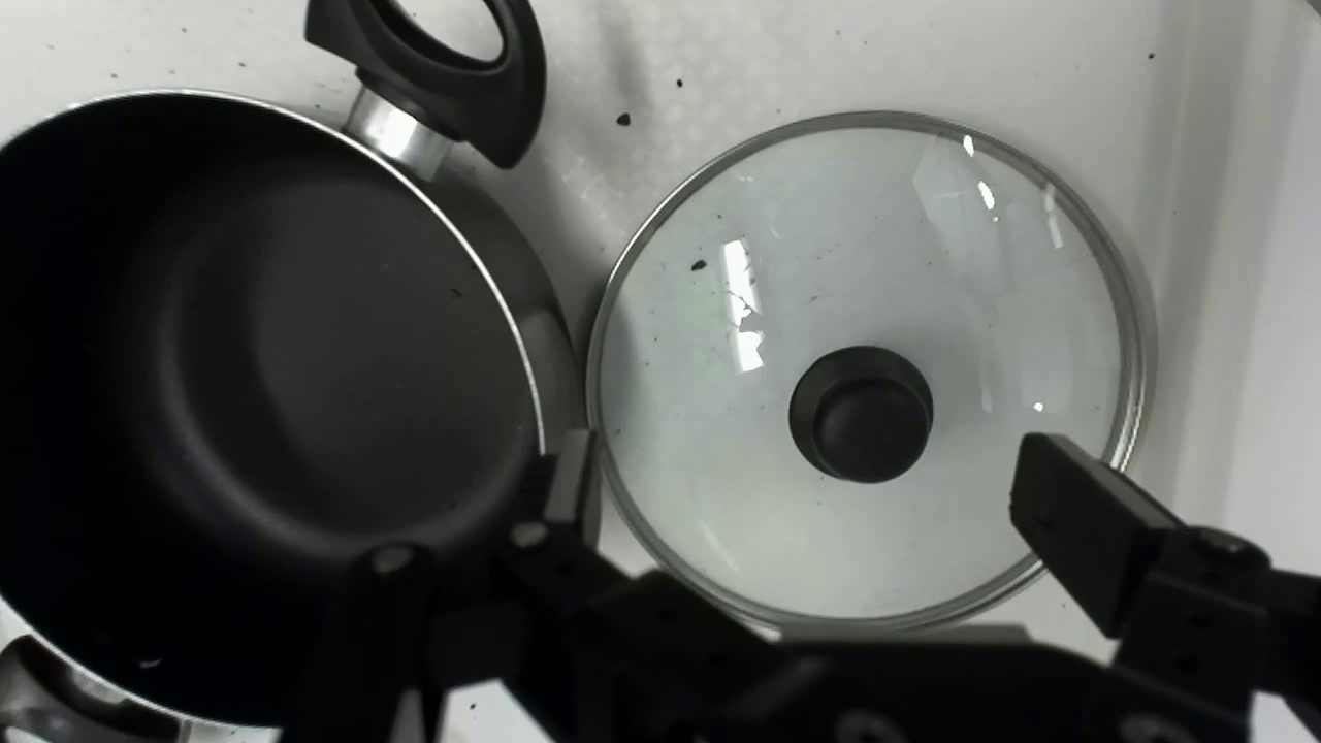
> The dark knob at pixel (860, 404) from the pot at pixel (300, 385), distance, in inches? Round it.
About 11 in, straight-line.
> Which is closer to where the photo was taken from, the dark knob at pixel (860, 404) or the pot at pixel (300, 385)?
The nearer one is the dark knob.
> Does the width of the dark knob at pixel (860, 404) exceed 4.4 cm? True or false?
True.
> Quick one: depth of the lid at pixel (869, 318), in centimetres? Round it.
Roughly 35 cm from the viewpoint.
